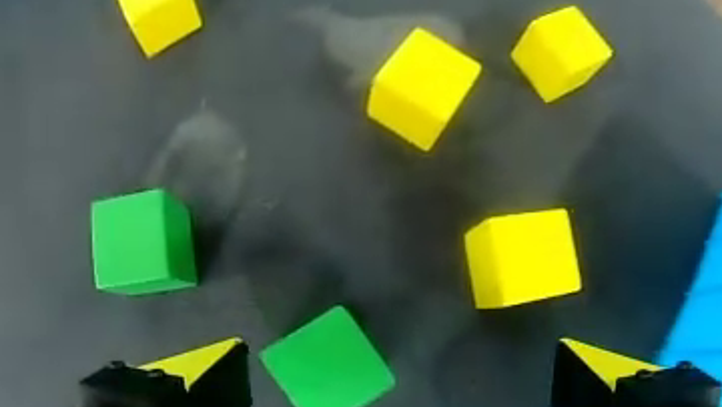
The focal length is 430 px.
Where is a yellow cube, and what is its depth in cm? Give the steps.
Pixel: (522, 259)
Edge pixels: (514, 212), (529, 303)
Size in pixels = √((529 - 514)² + (303 - 212)²) = 92 px
Physical size ≈ 3.0 cm
Distance from the camera = focal length × physical size / size in pixels = 430 × 3.0 / 92 = 14.0 cm
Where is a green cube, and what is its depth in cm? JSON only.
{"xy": [327, 363], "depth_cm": 11.4}
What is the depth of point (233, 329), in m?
0.138
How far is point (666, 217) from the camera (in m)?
0.182
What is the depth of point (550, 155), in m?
0.179
